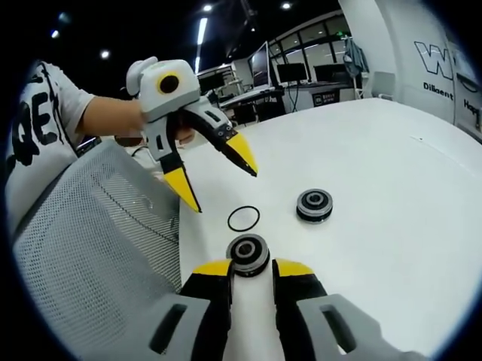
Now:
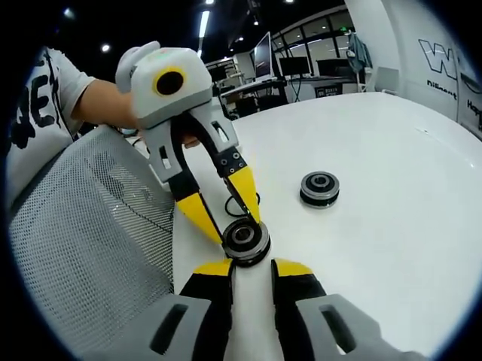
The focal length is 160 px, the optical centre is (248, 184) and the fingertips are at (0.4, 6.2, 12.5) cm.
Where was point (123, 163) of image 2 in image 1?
[128, 177]
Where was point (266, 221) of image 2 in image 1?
[265, 237]
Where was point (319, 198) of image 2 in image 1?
[314, 215]
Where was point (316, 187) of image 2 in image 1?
[311, 205]
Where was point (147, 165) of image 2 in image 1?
[151, 178]
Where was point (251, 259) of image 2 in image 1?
[252, 270]
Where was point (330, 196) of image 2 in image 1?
[324, 213]
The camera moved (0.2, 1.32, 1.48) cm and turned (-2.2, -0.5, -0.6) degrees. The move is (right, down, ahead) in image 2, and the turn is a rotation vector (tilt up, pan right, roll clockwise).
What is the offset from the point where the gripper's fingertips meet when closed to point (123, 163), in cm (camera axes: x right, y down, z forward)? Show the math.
In image 1: (128, 177)
Lens distortion: too large to triangulate
Estimated depth ≈ 20.0 cm
Right of the camera ≈ -20.2 cm
Down from the camera ≈ -3.4 cm
From the fingertips = (right, down, depth) - fingertips = (-20.2, -3.4, 20.0) - (0.4, 6.2, 12.5) = (-20.6, -9.6, 7.5) cm
Would the fingertips close on that exact spot? no
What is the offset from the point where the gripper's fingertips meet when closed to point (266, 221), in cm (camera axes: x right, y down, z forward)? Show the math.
In image 1: (265, 237)
Lens distortion: small
Corrected for the turn = (265, 237) rotated by (2.2, 0.5, 0.6) degrees = (266, 230)
Shift in y = 230 - 221 = 9 px, too small to triangulate
Estimated depth ≈ 15.8 cm
Right of the camera = (x - centre x) * depth / focal length = (266 - 248) * 15.8 / 160 = 1.8 cm
Down from the camera = (y - centre y) * depth / focal length = (221 - 184) * 15.8 / 160 = 3.7 cm
From the fingertips = (right, down, depth) - fingertips = (1.8, 3.7, 15.8) - (0.4, 6.2, 12.5) = (1.4, -2.5, 3.3) cm
Would the fingertips close on that exact spot? no
